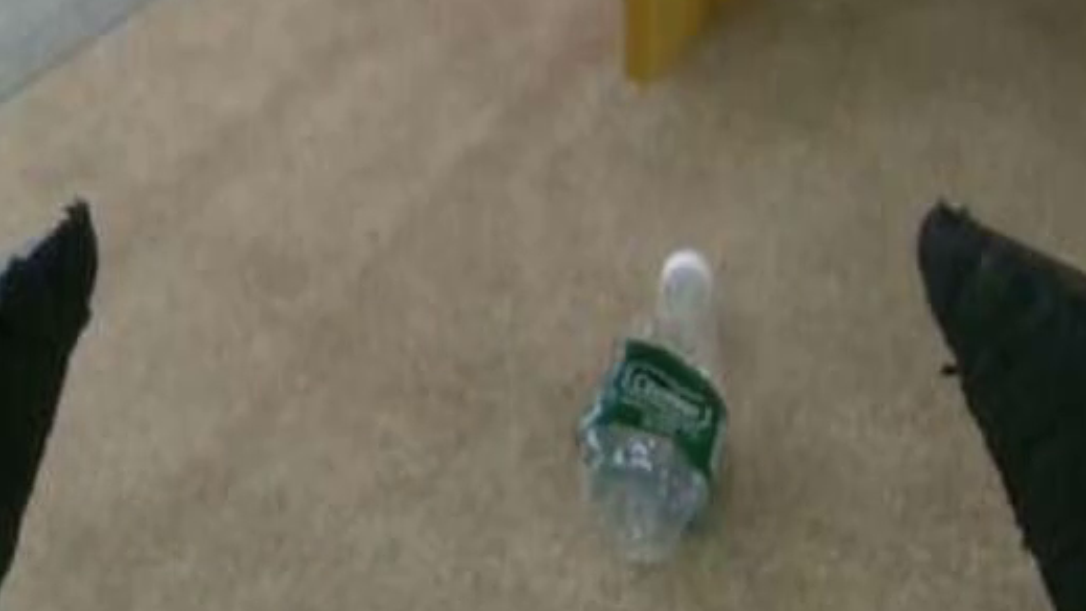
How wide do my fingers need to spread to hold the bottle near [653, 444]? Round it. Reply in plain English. The breadth of the bottle near [653, 444] is about 7 cm.
